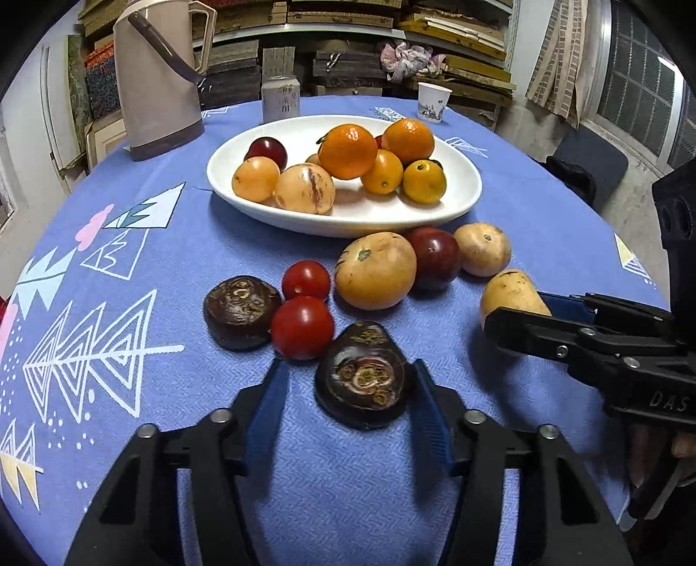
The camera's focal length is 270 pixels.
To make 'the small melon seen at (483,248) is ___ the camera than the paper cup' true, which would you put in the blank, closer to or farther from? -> closer to
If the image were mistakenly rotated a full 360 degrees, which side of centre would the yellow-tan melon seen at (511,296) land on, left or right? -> right
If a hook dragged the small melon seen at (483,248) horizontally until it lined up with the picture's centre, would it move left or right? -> left
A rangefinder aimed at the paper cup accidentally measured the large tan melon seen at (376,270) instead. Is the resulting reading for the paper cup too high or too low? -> too low
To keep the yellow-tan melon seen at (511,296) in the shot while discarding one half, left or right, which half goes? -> left
